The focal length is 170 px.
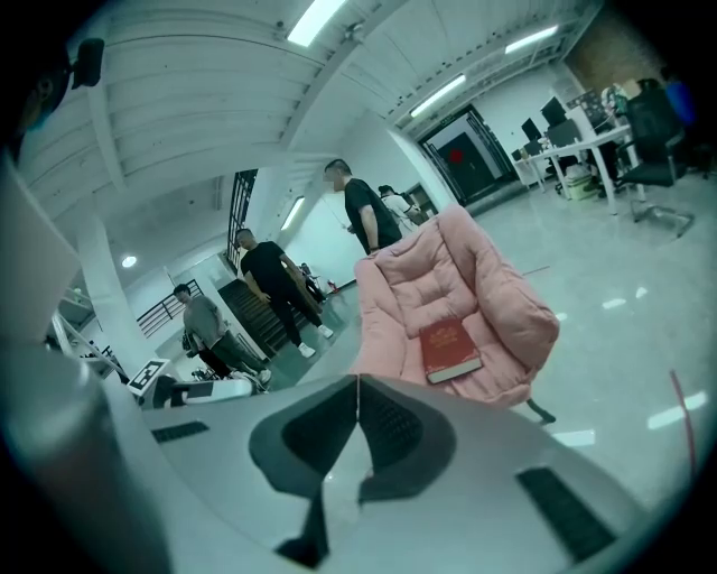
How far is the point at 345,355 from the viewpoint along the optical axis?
4.742ft

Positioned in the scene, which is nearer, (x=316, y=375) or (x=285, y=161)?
(x=316, y=375)

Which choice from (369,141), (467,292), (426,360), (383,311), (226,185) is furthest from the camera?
(226,185)

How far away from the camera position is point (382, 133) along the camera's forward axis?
199.3cm

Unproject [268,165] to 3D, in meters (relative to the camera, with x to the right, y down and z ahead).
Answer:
(-1.155, -1.568, 1.694)

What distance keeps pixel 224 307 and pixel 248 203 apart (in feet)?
6.877

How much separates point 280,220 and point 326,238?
1208 millimetres

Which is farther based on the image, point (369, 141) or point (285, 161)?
point (369, 141)

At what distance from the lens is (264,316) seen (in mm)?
3425

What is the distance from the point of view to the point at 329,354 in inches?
63.64

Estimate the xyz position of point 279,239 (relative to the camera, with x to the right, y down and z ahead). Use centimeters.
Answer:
(-229.1, -142.7, 444.7)

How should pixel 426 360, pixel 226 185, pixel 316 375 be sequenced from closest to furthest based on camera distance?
pixel 426 360 < pixel 316 375 < pixel 226 185

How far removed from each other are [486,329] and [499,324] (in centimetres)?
11.2

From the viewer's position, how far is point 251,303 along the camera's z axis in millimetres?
3811

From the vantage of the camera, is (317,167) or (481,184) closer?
(317,167)

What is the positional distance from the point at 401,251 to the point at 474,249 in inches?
12.55

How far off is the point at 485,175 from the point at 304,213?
4.564 meters

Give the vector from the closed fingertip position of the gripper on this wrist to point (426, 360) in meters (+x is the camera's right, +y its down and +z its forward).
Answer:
(0.209, 0.163, 0.363)

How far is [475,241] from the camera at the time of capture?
1.709 ft

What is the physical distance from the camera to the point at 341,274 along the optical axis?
393.7 cm

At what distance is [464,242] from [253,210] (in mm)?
3502

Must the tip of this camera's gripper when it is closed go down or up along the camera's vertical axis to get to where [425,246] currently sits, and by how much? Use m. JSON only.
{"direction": "up", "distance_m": 0.244}

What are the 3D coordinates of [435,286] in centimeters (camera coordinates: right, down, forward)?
(32.9, -1.2, 69.6)

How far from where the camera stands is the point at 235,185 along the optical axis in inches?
108.68

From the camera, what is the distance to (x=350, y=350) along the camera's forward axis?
1.491 m

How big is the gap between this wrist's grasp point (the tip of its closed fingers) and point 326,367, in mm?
1522

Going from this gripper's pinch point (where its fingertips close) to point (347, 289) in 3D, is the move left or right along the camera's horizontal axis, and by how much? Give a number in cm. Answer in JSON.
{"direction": "left", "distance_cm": 25.8}
